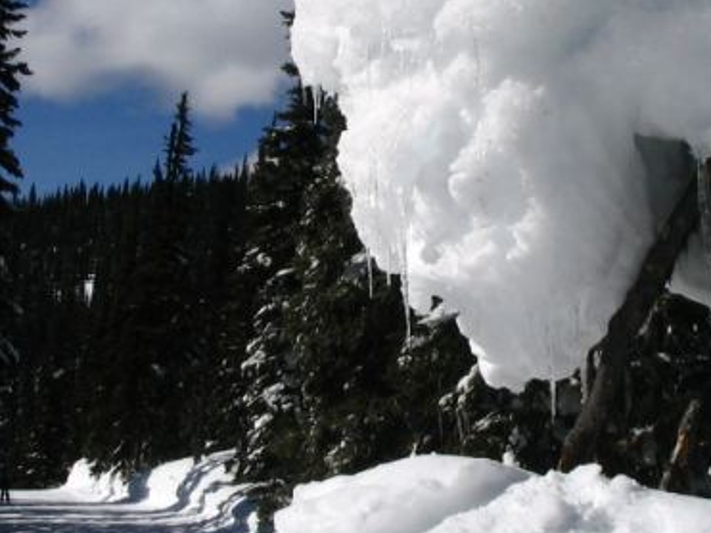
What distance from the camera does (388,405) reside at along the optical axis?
9361 mm

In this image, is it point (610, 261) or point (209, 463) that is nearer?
point (610, 261)

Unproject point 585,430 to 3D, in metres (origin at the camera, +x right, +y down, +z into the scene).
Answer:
(0.48, 0.34, 2.31)

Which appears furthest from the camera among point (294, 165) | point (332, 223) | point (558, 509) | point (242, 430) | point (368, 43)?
point (242, 430)

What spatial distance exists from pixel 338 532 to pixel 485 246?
0.60 metres

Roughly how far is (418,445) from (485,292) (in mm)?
6939

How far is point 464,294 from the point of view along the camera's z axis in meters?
2.18

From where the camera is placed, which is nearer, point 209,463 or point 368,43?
point 368,43

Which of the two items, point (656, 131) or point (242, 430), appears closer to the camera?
point (656, 131)

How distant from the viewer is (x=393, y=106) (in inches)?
84.5

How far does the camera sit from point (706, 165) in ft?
7.14

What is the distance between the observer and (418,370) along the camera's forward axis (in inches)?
342

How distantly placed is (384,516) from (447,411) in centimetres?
676

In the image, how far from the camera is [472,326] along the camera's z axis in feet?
7.51

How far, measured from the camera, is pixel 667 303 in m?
6.02

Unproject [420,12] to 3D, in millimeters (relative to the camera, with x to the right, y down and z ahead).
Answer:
(122, -478, 2049)

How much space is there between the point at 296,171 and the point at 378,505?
23.2m

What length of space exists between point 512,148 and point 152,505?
133ft

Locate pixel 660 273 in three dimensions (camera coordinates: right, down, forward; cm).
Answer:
(62, 1, 222)

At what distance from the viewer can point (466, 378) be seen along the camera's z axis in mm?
8007

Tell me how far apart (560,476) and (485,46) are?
0.76 metres

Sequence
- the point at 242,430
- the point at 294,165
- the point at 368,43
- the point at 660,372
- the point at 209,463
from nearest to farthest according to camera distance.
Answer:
the point at 368,43
the point at 660,372
the point at 294,165
the point at 242,430
the point at 209,463

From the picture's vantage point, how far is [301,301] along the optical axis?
11585 millimetres
